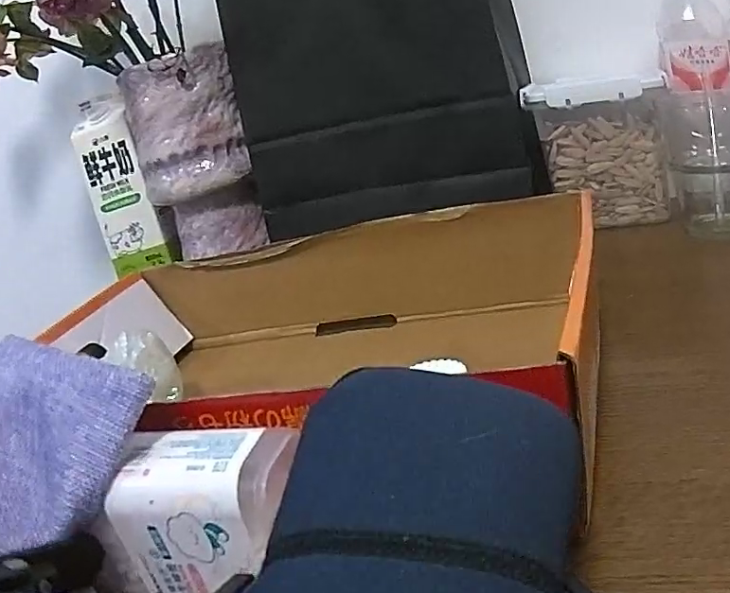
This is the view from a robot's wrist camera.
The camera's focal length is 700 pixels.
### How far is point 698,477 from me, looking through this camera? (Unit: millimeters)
Close to 245mm.

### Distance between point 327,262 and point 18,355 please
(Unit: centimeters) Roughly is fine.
Best guess: 26cm.

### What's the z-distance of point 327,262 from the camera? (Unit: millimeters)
Point 327,262 sits about 477mm away.

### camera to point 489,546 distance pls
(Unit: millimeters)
Point 489,546 sits about 117mm away.

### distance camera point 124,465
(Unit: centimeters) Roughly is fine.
23cm.

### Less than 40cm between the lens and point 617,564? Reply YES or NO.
YES

